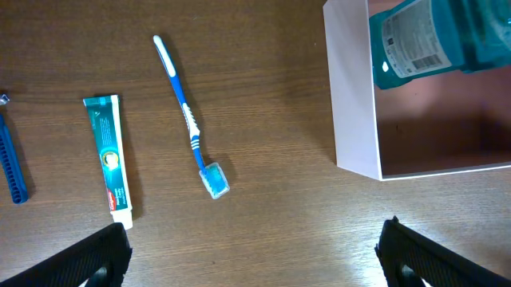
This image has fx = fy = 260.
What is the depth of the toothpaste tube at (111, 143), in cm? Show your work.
Real size ~ 14.5 cm
Opposite edges: (100, 96), (132, 226)
Size in the image = sqrt((132 - 100)**2 + (226 - 96)**2) = 134 px
Depth = focal length * real size / size in the image = 260 * 14.5 / 134 = 28.1 cm
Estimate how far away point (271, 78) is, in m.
0.299
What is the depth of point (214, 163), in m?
0.290
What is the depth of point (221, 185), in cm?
29.1
